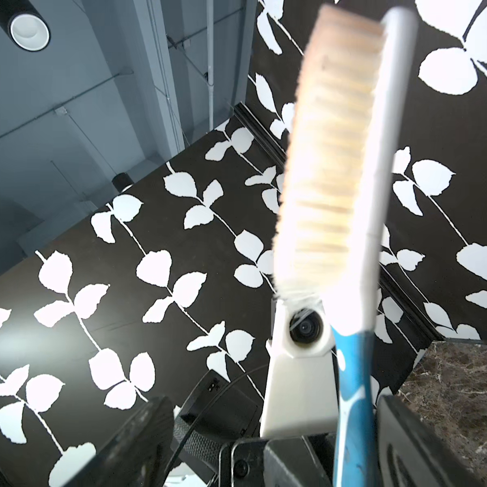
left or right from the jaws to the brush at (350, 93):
Right
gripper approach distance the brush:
39 millimeters
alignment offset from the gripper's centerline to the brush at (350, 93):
25 millimeters to the right, then 91 millimeters up
